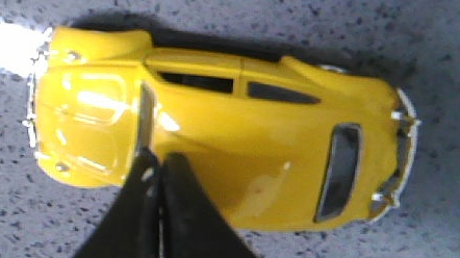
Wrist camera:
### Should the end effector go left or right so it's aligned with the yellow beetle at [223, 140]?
Right.

